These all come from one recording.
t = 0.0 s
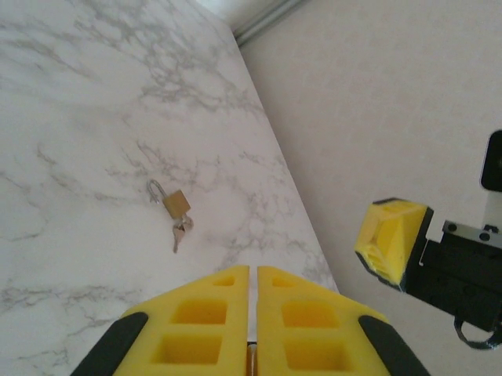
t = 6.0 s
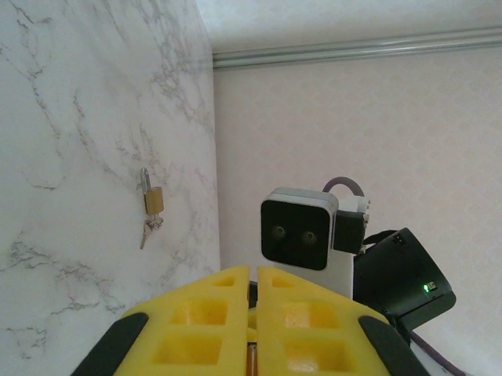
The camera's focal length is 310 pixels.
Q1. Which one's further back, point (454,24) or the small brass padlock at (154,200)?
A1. point (454,24)

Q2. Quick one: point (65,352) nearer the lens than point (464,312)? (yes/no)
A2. yes

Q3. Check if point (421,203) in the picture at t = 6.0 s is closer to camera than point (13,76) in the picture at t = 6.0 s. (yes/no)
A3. no

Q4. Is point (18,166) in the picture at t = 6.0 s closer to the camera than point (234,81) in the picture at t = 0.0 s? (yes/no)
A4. yes

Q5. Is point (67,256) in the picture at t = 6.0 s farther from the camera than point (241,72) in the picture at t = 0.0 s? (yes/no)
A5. no

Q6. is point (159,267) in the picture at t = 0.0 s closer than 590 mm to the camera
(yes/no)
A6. yes

